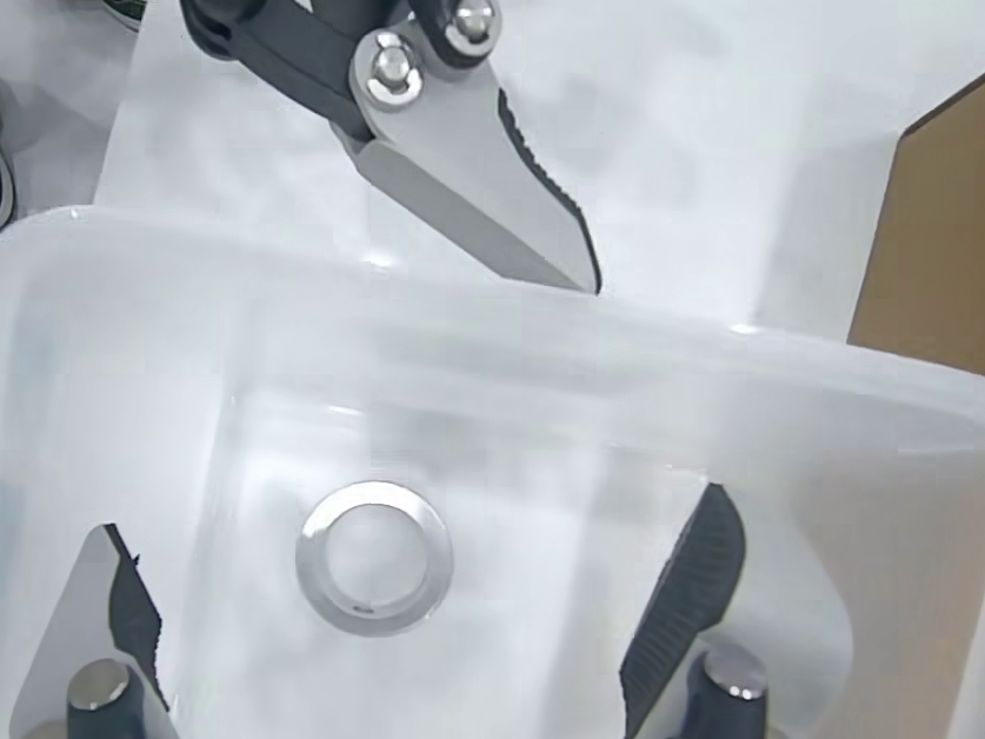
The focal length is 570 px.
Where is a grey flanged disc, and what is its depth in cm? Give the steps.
Position in the image: (359, 617)
Endpoints: (318, 503), (428, 613)
Size in the image = √((428 − 318)² + (613 − 503)²) = 156 px
True size ≈ 5.2 cm
Distance = focal length × true size ÷ size in the image = 570 × 5.2 ÷ 156 = 19.0 cm
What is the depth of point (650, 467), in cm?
19.3
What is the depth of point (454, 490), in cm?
19.1
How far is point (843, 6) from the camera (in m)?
0.19
